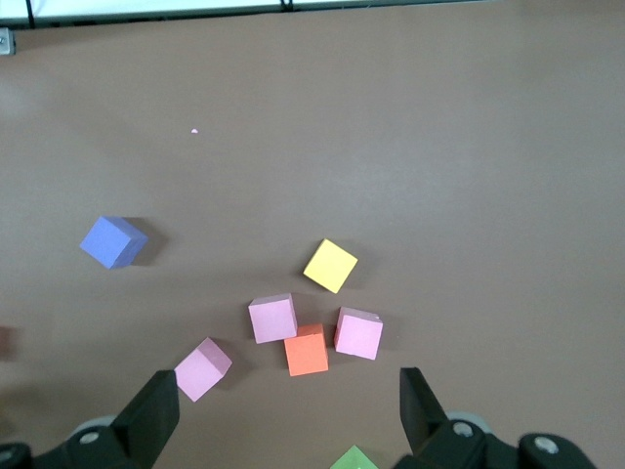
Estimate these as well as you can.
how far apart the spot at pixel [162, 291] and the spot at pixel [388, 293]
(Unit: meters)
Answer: Best guess: 0.381 meters.
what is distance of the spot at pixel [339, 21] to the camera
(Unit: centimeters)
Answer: It's about 61.7 centimeters away.
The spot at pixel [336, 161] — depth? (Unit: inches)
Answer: 24.6 inches from the camera.
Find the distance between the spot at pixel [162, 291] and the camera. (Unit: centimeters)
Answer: Somewhere near 63.8 centimeters.
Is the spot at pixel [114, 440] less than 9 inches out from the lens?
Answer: yes
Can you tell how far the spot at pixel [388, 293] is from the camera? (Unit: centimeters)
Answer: I'd say 63.4 centimeters.
